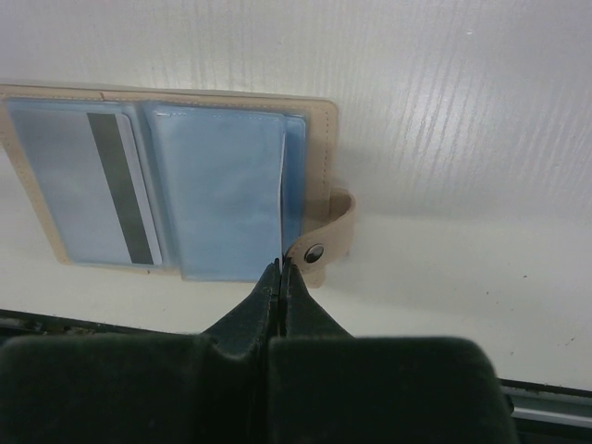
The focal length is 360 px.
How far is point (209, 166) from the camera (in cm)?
16.7
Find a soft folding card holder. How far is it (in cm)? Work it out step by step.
Location: (206, 187)
Opposite edges: (19, 176), (350, 194)
Apparent size = sqrt((350 - 19)^2 + (194 - 176)^2) = 331 px
Real size: about 16.9 cm
Distance = focal length * real size / apparent size = 360 * 16.9 / 331 = 18.4 cm
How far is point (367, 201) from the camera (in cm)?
17.4
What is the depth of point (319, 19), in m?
0.135
